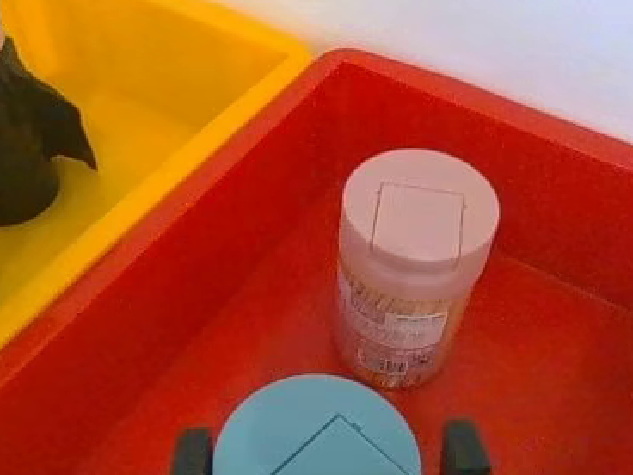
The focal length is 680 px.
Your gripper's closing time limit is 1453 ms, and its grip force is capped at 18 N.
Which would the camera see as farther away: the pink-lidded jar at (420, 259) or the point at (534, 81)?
The point at (534, 81).
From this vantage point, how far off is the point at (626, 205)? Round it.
10 in.
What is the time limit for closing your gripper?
1453 ms
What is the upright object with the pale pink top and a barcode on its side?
A jar of toothpicks, it seems
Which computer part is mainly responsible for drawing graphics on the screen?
The graphics card (GPU)
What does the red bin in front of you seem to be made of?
The red bin seems to be made of plastic.
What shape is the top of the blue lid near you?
The top of the blue lid is round.
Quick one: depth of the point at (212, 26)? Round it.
12 in.
